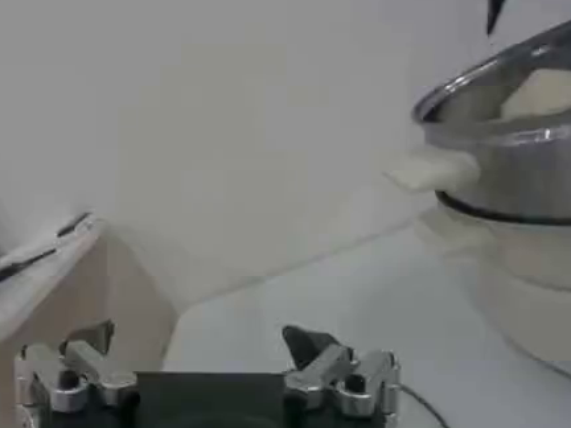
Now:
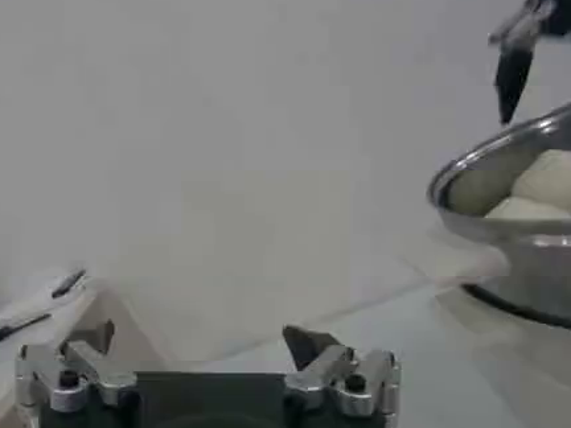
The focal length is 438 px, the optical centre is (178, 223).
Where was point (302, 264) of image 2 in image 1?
[299, 202]
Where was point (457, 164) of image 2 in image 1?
[446, 88]
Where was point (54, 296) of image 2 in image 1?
[60, 235]
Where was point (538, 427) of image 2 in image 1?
[507, 331]
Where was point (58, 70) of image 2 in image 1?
[58, 10]
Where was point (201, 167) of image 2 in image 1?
[201, 106]
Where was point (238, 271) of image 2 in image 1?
[238, 210]
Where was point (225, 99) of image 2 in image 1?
[224, 36]
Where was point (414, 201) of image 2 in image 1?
[412, 137]
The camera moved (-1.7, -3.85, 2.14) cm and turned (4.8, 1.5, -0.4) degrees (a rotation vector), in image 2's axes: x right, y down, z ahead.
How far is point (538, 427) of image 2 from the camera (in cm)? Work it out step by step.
In image 1: (507, 331)
Lens distortion: small
Without the rotation = (507, 331) rotated by (-4.8, -1.5, 0.4) degrees = (496, 371)
Disparity in y = 371 - 427 = -56 px
Pixels from centre = 371 - 223 = 148 px
Depth = (focal length * move down - pixels from centre * move ahead) / disparity = (438 * (-3.85) - 148 * 2.14) / (-56) = (-1686.3 - 316.72) / (-56) = -2003.02 / (-56) = 35.8 cm
